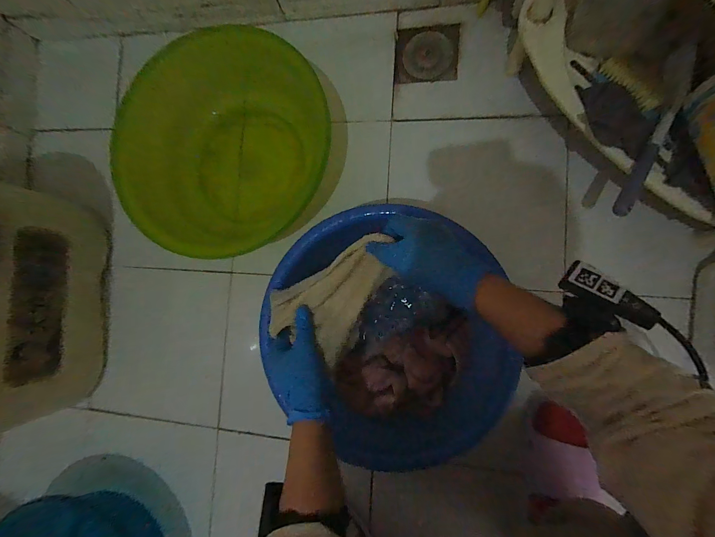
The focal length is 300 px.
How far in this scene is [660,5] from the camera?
1.271 feet

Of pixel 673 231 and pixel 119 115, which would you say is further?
pixel 119 115

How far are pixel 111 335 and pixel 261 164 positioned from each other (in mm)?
488

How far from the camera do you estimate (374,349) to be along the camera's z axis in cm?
51.3

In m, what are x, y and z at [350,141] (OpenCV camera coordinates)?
(-0.014, -0.244, 0.580)

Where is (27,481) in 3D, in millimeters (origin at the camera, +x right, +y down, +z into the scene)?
(-767, 493, 698)

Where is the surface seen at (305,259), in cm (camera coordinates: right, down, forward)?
(-7.7, -1.4, 44.5)

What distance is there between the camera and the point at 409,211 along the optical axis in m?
0.426

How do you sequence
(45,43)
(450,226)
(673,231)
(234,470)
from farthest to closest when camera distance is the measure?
(45,43) > (234,470) > (673,231) > (450,226)

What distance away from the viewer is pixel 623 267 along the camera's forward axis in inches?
19.64

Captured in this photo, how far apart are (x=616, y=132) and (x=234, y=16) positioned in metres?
0.702

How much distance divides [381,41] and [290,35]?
18.1 centimetres

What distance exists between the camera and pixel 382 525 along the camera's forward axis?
0.515 meters

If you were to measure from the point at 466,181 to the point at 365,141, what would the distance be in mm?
204

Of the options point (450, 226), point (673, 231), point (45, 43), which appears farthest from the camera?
point (45, 43)

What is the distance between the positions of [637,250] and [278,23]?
0.770m

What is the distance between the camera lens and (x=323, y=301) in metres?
0.392

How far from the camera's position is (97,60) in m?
0.769

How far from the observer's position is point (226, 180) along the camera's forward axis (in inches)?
24.36

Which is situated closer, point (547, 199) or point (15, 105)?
point (547, 199)

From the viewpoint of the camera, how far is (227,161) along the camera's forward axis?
62.1 cm

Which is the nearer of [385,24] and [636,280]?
[636,280]

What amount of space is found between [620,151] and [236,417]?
773 millimetres
